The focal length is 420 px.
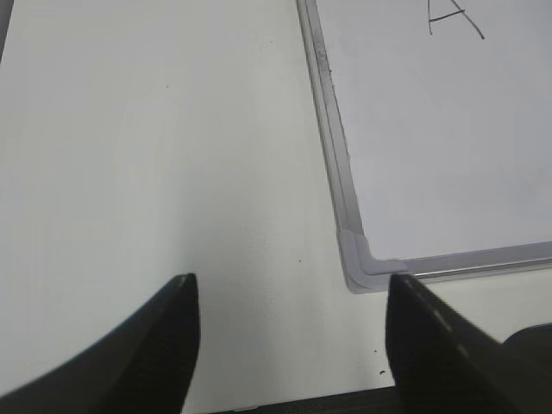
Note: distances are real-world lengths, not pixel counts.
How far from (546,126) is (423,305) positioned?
33.5 cm

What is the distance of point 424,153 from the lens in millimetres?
358

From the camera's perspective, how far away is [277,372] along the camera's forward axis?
298mm

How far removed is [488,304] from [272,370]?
0.160m

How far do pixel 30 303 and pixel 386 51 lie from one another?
380 mm

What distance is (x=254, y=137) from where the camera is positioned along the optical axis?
0.384 m

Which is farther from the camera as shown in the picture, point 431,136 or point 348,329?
point 431,136

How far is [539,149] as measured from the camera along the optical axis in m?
0.349

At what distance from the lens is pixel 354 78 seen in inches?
15.70

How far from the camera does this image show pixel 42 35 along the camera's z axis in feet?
1.536

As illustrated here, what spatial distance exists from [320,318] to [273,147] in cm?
15.3

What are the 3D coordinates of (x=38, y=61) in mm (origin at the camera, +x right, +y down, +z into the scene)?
(-251, -139, 452)

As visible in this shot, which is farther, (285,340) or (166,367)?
(285,340)

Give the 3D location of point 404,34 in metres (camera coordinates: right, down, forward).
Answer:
(0.125, -0.153, 0.415)

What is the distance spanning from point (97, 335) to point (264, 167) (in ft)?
0.608

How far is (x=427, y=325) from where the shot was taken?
0.290 feet

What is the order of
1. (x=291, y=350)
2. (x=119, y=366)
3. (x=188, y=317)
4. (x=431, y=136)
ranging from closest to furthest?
(x=119, y=366) < (x=188, y=317) < (x=291, y=350) < (x=431, y=136)

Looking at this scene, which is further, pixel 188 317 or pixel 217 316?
pixel 217 316

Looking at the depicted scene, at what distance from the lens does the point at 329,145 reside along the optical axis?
1.205 ft

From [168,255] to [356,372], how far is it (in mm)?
167

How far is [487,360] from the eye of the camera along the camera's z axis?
0.249 ft

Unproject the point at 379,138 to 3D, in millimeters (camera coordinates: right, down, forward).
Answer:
(89, -47, 369)

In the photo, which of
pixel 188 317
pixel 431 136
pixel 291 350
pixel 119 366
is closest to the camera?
pixel 119 366
